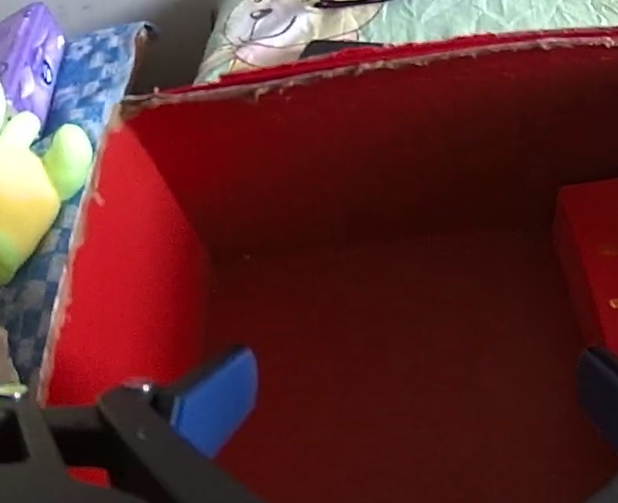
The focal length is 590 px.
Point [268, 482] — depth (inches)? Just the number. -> 10.7
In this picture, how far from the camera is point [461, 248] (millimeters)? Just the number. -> 313
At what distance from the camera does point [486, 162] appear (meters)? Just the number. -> 0.271
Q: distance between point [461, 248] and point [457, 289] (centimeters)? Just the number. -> 2.5
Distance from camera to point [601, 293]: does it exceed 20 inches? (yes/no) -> no
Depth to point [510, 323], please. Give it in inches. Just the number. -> 11.2
